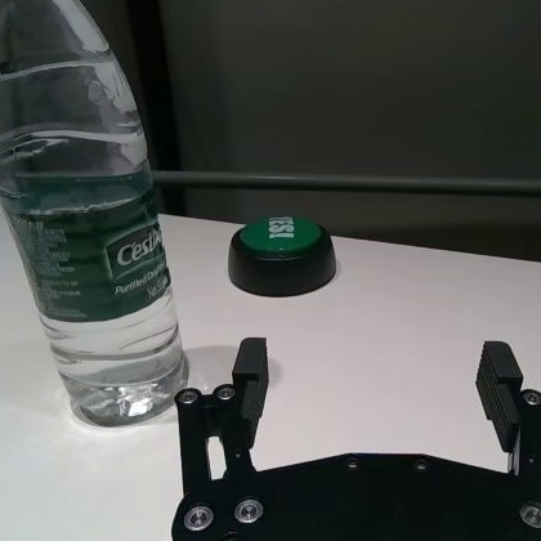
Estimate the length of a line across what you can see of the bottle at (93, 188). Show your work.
Physical size ≈ 6.0 cm
Opposite edges: (6, 214), (149, 173)
Apparent size = √((149 − 6)² + (214 − 173)²) = 149 px
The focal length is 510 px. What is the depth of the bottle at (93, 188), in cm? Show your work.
Depth = focal length × physical size ÷ apparent size = 510 × 6.0 ÷ 149 = 20.5 cm
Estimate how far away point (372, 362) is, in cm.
31.9
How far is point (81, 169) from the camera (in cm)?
20.1
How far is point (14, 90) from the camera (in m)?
0.187
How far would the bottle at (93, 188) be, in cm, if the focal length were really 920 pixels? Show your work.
Depth = focal length × physical size ÷ apparent size = 920 × 6.0 ÷ 149 = 37.0 cm
